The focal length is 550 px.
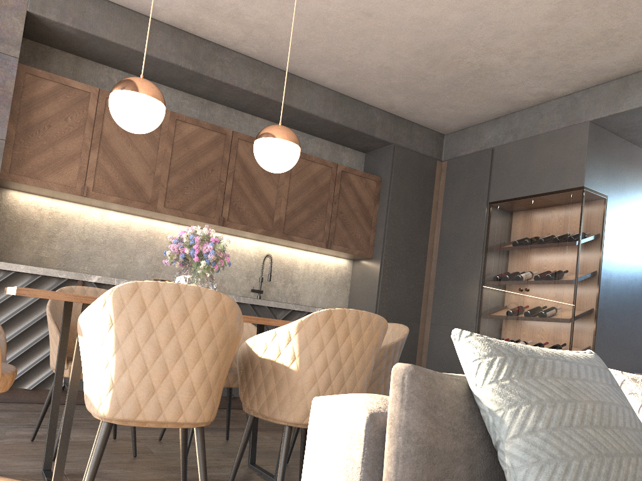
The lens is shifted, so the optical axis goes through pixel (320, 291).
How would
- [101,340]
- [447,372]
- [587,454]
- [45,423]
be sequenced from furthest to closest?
[447,372]
[45,423]
[101,340]
[587,454]

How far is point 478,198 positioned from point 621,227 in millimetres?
1309

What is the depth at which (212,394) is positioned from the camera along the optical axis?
1.80 meters

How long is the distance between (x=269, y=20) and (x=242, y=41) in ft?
1.45

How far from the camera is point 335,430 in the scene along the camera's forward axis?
1.30m

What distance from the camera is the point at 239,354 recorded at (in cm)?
217

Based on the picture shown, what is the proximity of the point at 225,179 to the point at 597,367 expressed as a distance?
4.00 m

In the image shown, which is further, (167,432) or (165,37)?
(165,37)

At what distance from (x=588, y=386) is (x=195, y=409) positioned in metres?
1.14

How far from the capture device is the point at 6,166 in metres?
3.99

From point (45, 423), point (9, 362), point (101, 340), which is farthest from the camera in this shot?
point (9, 362)

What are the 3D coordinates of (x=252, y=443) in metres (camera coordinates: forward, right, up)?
(2.87, -0.36, -0.79)

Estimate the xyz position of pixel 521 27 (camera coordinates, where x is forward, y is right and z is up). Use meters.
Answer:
(3.94, 1.43, 1.88)

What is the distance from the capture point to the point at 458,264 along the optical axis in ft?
18.5

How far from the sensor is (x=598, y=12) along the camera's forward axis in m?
3.68

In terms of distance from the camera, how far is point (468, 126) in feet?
19.1

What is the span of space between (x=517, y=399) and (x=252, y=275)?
174 inches

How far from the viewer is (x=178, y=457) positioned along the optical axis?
2891 millimetres

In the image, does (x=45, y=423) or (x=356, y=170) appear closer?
(x=45, y=423)

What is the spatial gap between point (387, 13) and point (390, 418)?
142 inches

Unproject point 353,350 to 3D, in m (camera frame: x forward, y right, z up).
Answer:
(2.06, 0.12, -0.22)

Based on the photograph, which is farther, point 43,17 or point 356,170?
point 356,170

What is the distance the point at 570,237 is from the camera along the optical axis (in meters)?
4.65
